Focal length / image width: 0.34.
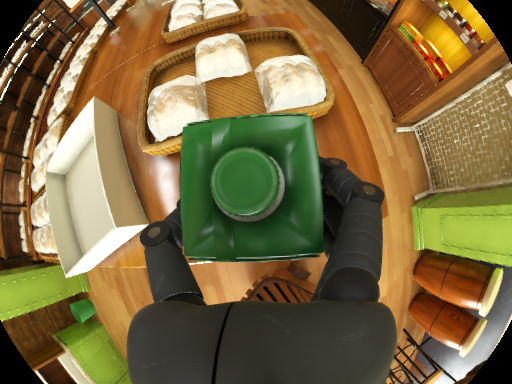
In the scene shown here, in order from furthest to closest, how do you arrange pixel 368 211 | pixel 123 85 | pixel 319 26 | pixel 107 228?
1. pixel 319 26
2. pixel 123 85
3. pixel 107 228
4. pixel 368 211

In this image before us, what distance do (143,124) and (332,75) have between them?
44.5 centimetres

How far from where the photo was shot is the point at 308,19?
3.911ft

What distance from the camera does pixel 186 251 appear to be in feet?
0.245

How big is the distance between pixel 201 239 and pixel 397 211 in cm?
143.4

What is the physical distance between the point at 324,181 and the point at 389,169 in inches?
52.82

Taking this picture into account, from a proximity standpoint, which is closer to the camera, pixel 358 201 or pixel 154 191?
pixel 358 201

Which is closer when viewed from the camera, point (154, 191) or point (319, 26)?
point (154, 191)

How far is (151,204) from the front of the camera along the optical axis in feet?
1.043

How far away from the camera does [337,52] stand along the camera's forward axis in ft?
3.705

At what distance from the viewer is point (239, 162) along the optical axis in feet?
0.202

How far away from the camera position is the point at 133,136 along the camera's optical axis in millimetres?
336

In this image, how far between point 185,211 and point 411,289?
1870 millimetres

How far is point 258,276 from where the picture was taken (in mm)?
1016

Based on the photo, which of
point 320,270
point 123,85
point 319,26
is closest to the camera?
point 123,85

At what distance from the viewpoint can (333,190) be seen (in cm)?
9.0

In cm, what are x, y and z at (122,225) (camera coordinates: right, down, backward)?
(-23.2, 5.8, -23.3)

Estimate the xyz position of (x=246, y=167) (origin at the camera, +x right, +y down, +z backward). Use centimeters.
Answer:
(-0.3, -0.9, -6.1)

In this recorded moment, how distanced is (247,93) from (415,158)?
5.095 feet

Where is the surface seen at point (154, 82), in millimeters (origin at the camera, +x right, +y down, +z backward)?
(-273, -295, -341)

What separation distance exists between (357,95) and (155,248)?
5.139ft

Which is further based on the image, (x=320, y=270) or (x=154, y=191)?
(x=320, y=270)

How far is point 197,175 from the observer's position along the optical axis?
7.7cm
